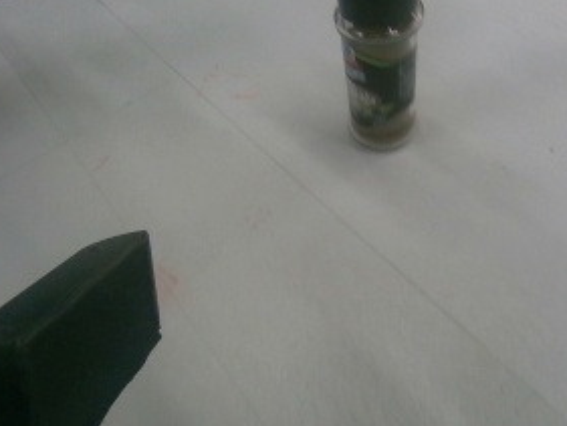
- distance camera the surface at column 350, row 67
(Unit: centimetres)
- 22.0 cm.
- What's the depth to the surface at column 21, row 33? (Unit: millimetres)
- 411 mm.
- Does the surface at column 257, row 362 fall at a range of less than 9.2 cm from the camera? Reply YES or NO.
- NO.
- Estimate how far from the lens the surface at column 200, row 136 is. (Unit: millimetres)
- 294 mm.
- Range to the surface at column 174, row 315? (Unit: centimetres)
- 22.3 cm.
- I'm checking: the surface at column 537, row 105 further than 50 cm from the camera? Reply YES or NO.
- NO.
